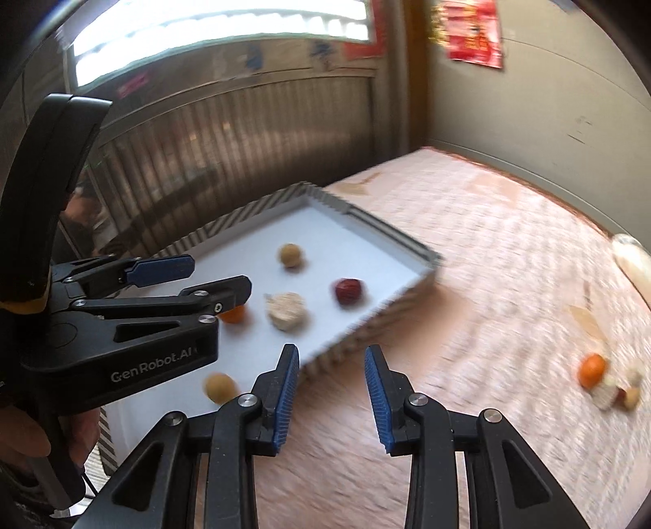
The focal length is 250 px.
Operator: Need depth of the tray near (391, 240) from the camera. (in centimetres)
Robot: Depth: 24.3 cm.
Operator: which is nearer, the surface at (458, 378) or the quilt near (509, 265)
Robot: It's the surface at (458, 378).
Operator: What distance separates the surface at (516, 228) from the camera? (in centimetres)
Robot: Roughly 28.3 cm.
